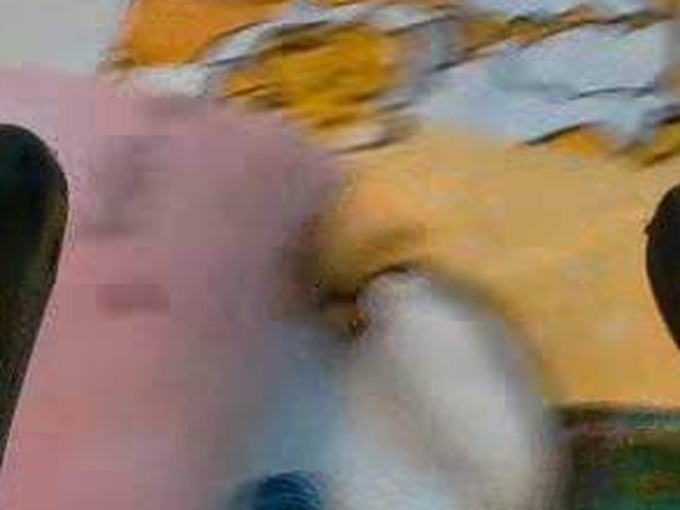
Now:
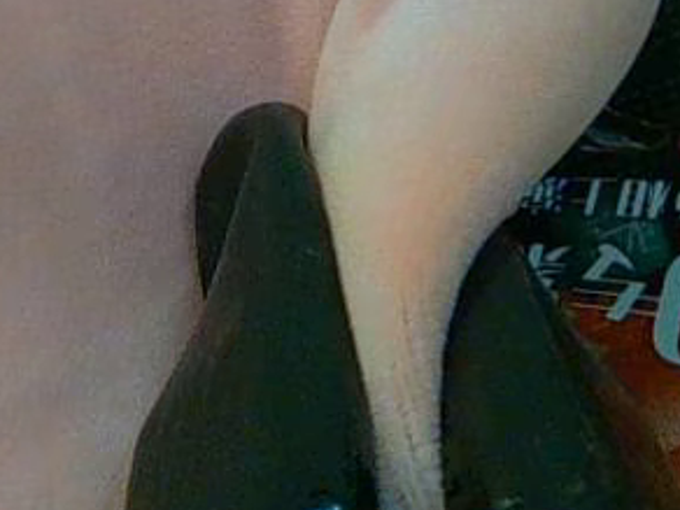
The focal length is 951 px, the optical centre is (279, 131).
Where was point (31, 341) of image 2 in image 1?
out of view
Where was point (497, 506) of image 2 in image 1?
on the gripper
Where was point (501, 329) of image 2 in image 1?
on the gripper
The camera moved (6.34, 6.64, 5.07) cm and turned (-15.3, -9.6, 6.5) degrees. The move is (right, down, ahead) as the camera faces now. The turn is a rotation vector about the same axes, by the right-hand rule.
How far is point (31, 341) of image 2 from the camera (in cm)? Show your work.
In image 1: out of view, so can't triangulate
Depth by eye ≈ 9.0 cm
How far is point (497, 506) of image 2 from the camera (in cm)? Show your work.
In image 1: it moves with the camera, so can't triangulate
Depth by eye ≈ 5.6 cm
